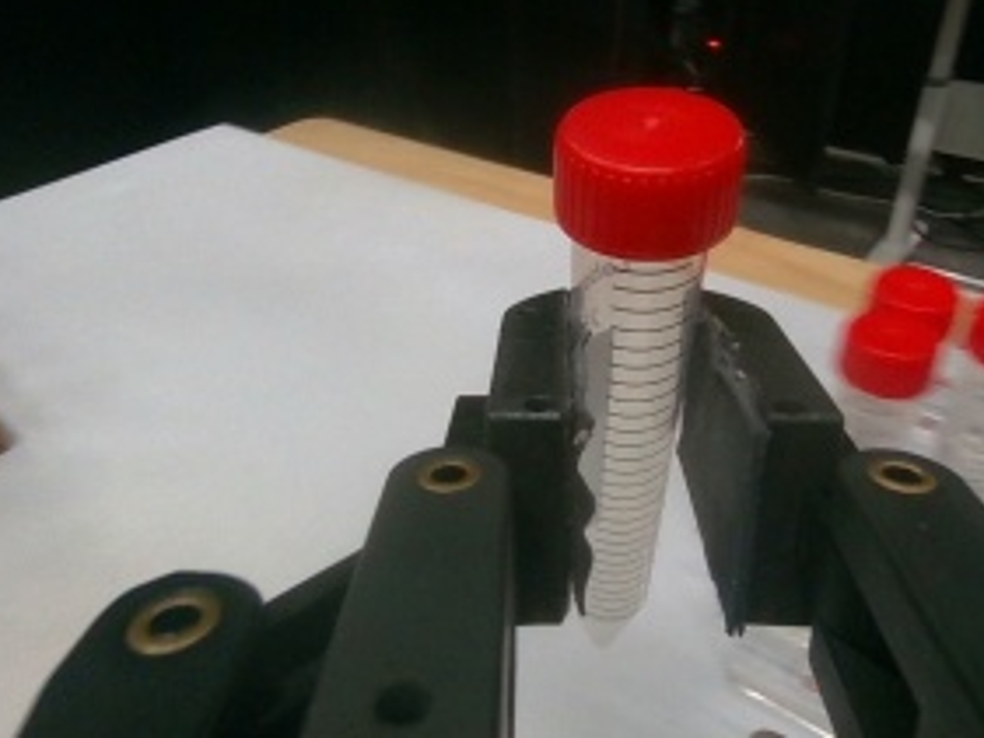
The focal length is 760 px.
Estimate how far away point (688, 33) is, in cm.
203.0
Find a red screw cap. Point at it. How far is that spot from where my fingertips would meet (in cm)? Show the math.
Where the fingertips would meet: at (615, 361), depth ≈ 11.2 cm
Red screw cap: at (887, 351), depth ≈ 15.9 cm
Forward = object depth - fingertip depth = 15.9 - 11.2 = 4.7 cm
Right of the fingertips ≈ 6.1 cm
Down from the fingertips ≈ 0.1 cm
Straight-line distance = √(forward² + right² + down²) = √(4.7² + 6.1² + 0.1²) = 7.7 cm
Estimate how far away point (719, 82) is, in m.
2.03
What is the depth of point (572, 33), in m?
1.53
